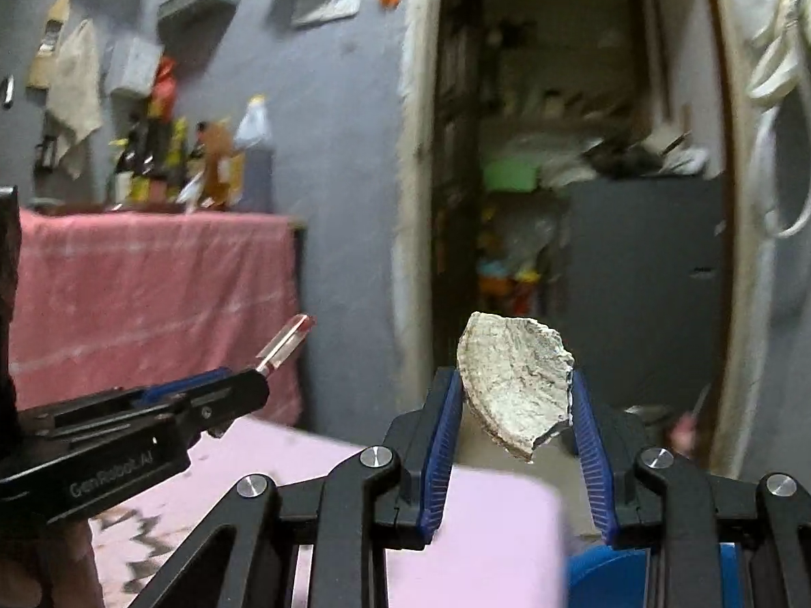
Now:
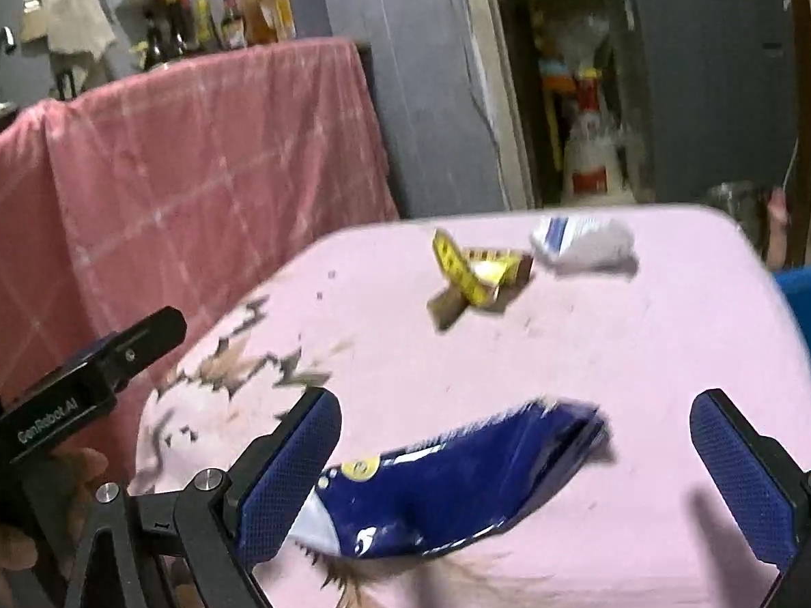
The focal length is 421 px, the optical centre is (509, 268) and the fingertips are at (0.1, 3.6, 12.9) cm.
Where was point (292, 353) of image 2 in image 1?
[153, 517]
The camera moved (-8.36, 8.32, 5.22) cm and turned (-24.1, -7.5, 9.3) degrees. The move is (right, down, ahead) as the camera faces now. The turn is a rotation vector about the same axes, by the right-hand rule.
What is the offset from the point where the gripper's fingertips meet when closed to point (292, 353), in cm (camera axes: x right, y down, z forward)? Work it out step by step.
Match in image 1: (153, 517)
Lens distortion: too large to triangulate
Estimated depth ≈ 26.8 cm
Right of the camera ≈ -15.6 cm
Down from the camera ≈ 6.1 cm
Offset = (right, down, depth) - fingertips = (-15.6, 6.1, 26.8) - (0.1, 3.6, 12.9) = (-15.7, 2.5, 13.9) cm
If I closed now, would that point be between the fingertips? no
